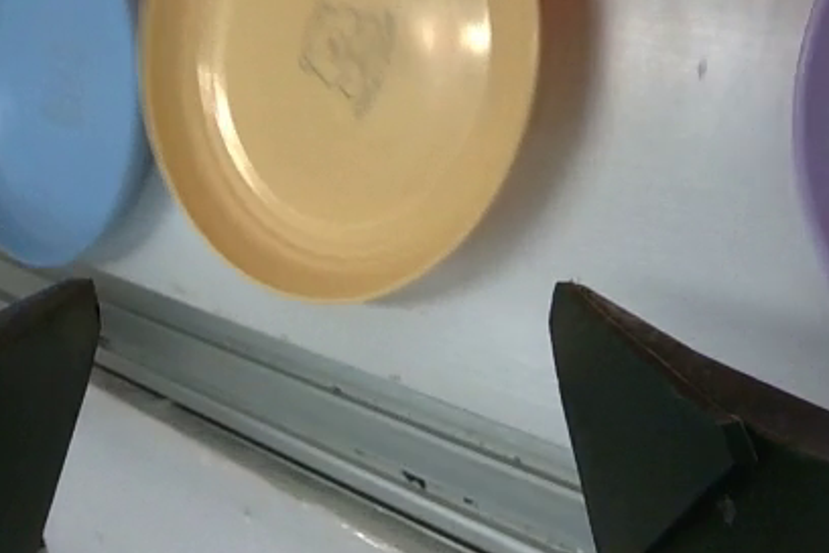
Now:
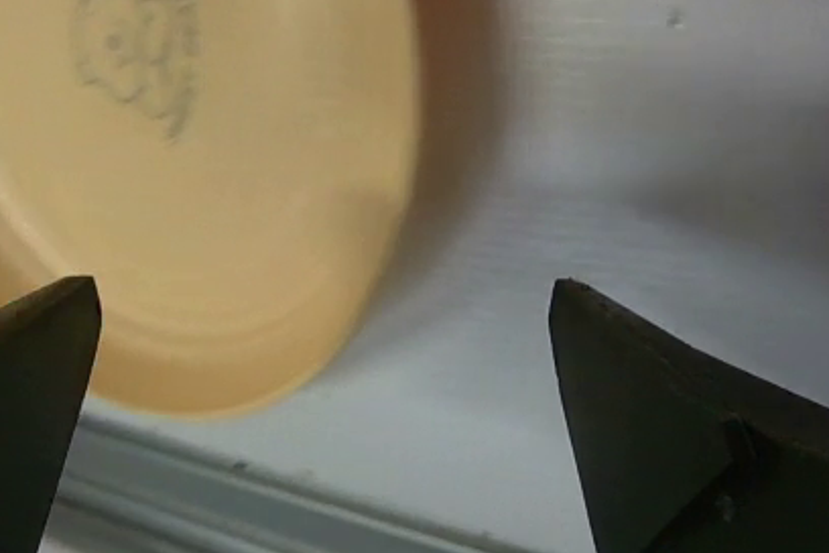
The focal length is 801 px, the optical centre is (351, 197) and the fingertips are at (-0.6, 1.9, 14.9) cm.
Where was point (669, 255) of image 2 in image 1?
[669, 247]
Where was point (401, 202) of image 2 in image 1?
[498, 186]
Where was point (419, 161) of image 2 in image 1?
[518, 158]
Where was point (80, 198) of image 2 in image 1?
[277, 145]
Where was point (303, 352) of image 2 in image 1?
[404, 272]
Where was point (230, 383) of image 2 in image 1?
[354, 281]
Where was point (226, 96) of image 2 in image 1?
[402, 92]
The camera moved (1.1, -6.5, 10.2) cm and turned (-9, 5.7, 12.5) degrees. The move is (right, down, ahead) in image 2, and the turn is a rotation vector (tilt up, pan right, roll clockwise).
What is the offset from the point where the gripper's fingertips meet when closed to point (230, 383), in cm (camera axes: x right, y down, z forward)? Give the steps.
In image 1: (354, 281)
Lens distortion: small
With the camera's turn undone = (354, 281) rotated by (9, -5.7, -12.5) degrees = (279, 162)
Shift in y = 162 - 383 = -221 px
Pixels from centre = 162 - 197 = -35 px
Depth = (focal length * move down - pixels from centre * move ahead) / shift = (801 * (-6.5) - (-35) * 10.2) / (-221) = (-5206.5 - (-357)) / (-221) = -4849.5 / (-221) = 21.9 cm
Right of the camera = (x - centre x) * depth / focal length = (230 - 351) * 21.9 / 801 = -3.3 cm
Down from the camera = (y - centre y) * depth / focal length = (383 - 197) * 21.9 / 801 = 5.1 cm
From the fingertips = (right, down, depth) - fingertips = (-3.3, 5.1, 21.9) - (-0.6, 1.9, 14.9) = (-2.7, 3.2, 7.0) cm
Is that point where the fingertips would close? no
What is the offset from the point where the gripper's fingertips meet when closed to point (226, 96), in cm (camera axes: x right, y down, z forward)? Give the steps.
In image 1: (402, 92)
Lens distortion: small
With the camera's turn undone = (402, 92) rotated by (9, -5.7, -12.5) degrees = (284, -39)
Shift in y = -39 - 96 = -135 px
Pixels from centre = -39 - 197 = -236 px
Depth = (focal length * move down - pixels from centre * move ahead) / shift = (801 * (-6.5) - (-236) * 10.2) / (-135) = (-5206.5 - (-2407.2)) / (-135) = -2799.3 / (-135) = 20.7 cm
Right of the camera = (x - centre x) * depth / focal length = (226 - 351) * 20.7 / 801 = -3.2 cm
Down from the camera = (y - centre y) * depth / focal length = (96 - 197) * 20.7 / 801 = -2.6 cm
From the fingertips = (right, down, depth) - fingertips = (-3.2, -2.6, 20.7) - (-0.6, 1.9, 14.9) = (-2.6, -4.5, 5.8) cm
Is that point where the fingertips would close? no
